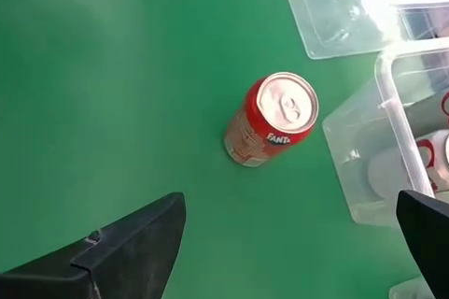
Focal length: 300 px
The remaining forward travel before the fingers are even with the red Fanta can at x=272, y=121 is 0.15m.
